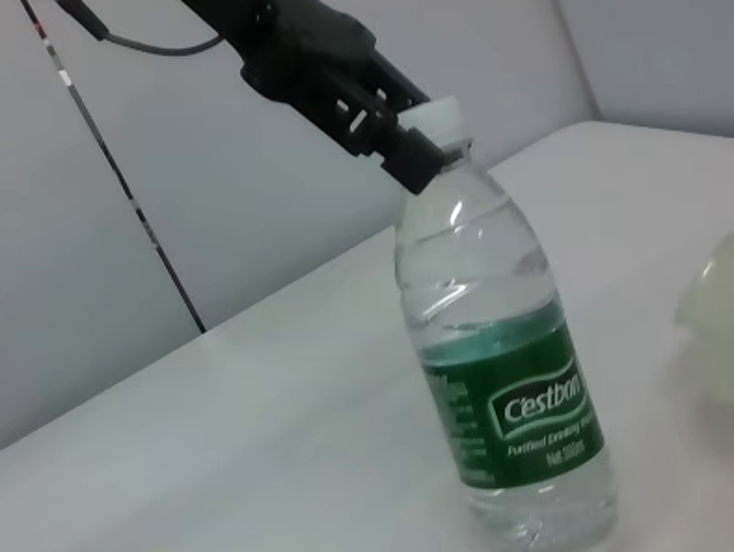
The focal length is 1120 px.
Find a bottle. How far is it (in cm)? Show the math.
Position in the image: (481, 310)
Endpoints: (419, 355), (561, 308)
Apparent span = sqrt((561 - 419)^2 + (355 - 308)^2) = 150 px
True span ≈ 5.8 cm
Depth = focal length * true span / apparent span = 1120 * 5.8 / 150 = 43.3 cm
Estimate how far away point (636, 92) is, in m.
0.854
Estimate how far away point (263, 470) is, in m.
0.648
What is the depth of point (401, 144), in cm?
44.2
